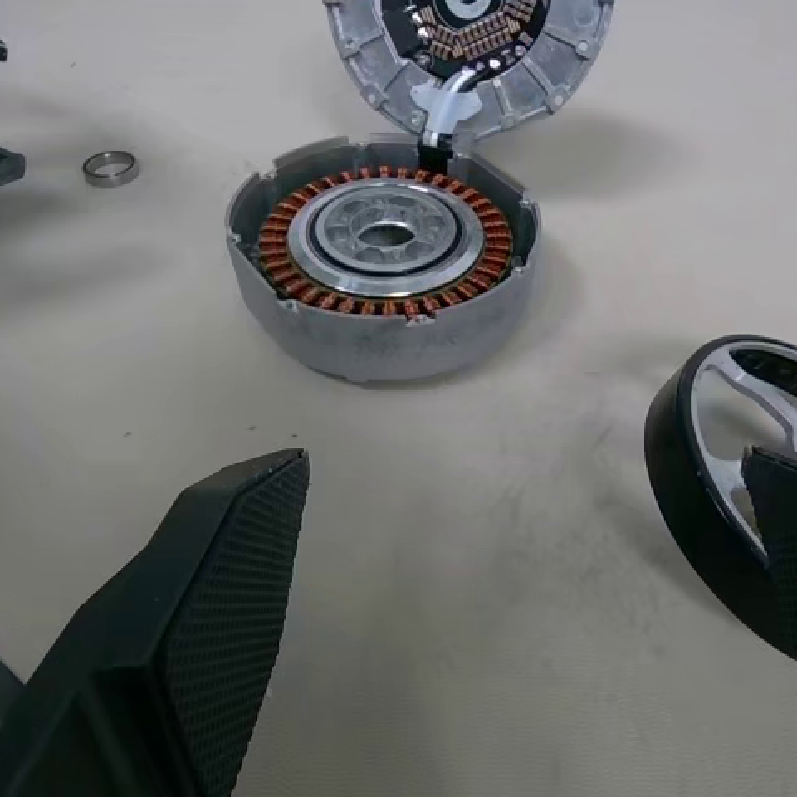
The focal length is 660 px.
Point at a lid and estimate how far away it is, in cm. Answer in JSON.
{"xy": [464, 70], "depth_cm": 21.5}
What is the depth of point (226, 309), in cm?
20.9
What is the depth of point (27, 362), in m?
0.187
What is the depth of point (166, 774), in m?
0.060
